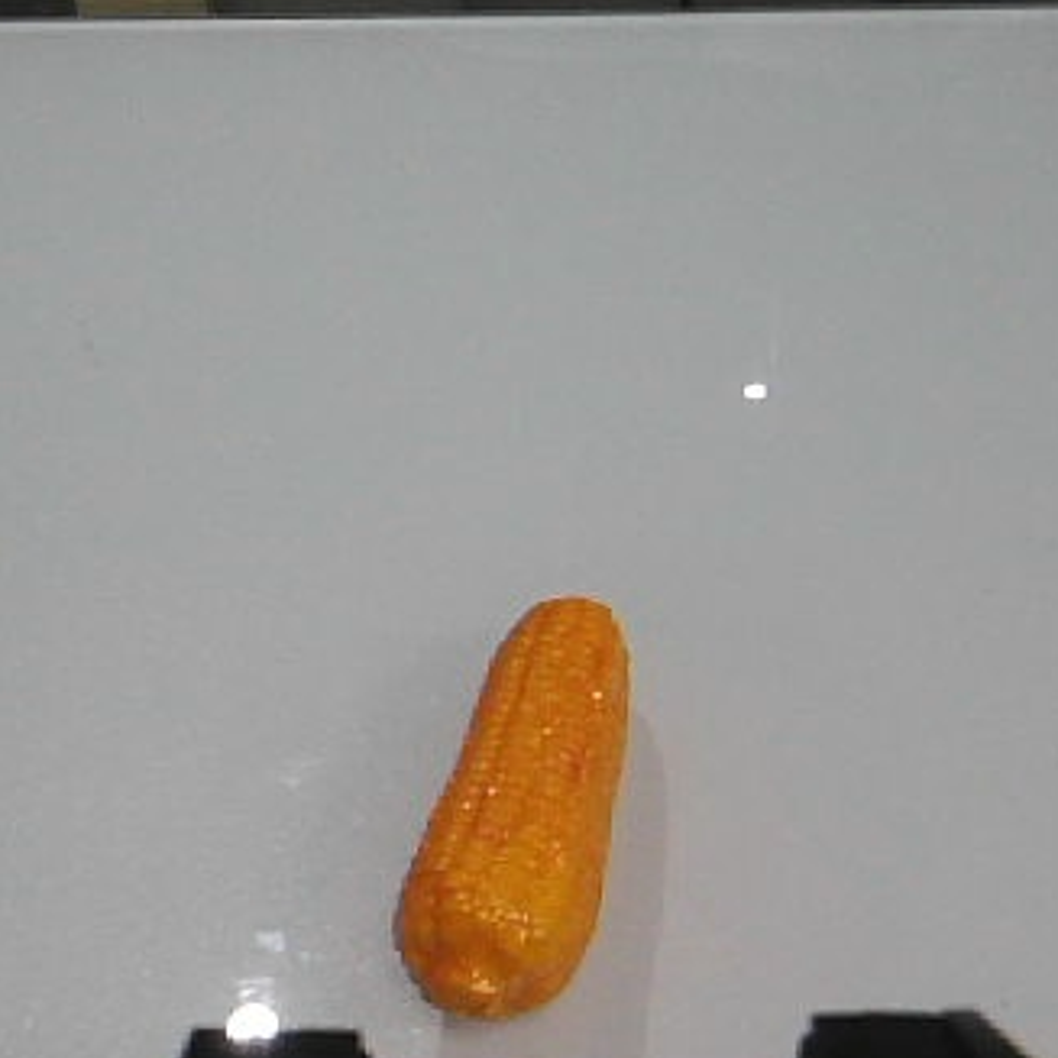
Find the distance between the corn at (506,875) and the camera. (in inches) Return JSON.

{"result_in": 14.6}

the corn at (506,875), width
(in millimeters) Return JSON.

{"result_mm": 42}

